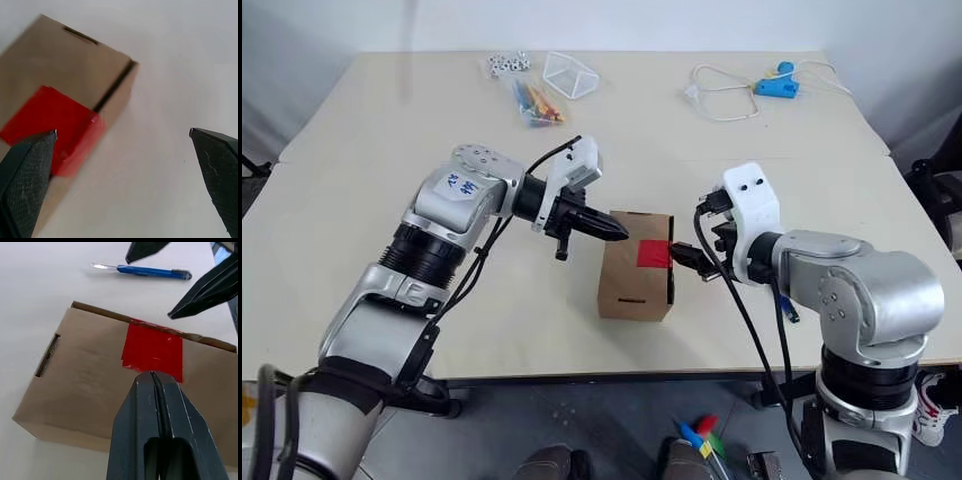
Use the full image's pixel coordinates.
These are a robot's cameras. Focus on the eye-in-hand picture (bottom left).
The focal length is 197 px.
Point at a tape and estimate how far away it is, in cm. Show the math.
Location: (153, 346)
Endpoints: (124, 344), (182, 360)
Apparent size = √((182 − 124)² + (360 − 344)²) = 60 px
True size ≈ 4.1 cm
Depth = focal length × true size / apparent size = 197 × 4.1 / 60 = 13.5 cm
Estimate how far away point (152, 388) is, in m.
0.072
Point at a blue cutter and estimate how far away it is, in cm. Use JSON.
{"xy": [150, 271], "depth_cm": 26.1}
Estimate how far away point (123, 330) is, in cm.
14.0
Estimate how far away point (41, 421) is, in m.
0.099
